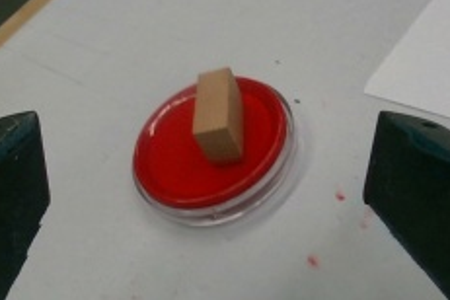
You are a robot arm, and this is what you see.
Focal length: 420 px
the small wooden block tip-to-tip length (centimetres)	4.0
